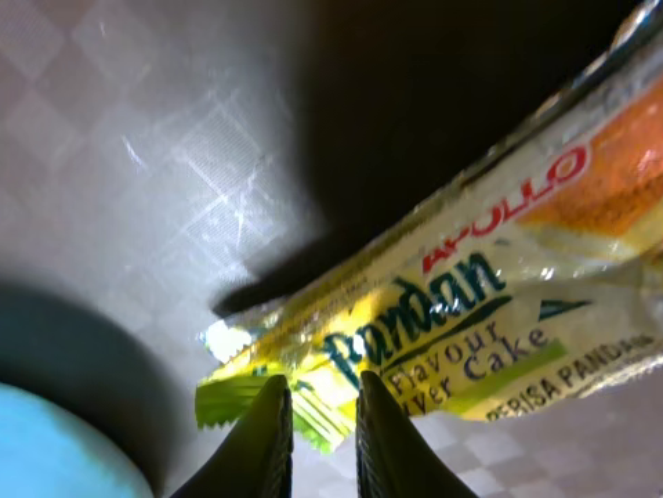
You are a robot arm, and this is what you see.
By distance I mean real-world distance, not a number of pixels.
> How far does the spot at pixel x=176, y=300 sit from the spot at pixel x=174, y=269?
0.9 centimetres
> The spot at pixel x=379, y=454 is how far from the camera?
6.4 centimetres
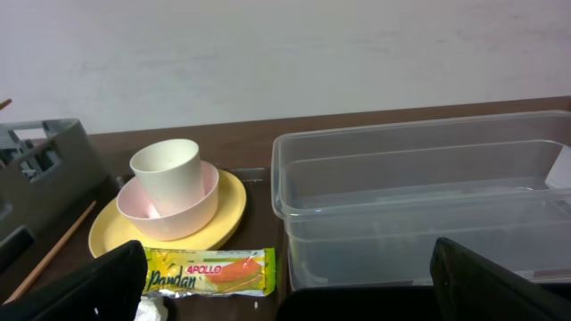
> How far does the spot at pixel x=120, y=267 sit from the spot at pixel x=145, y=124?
61.4 centimetres
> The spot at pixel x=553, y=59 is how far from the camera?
54.2 centimetres
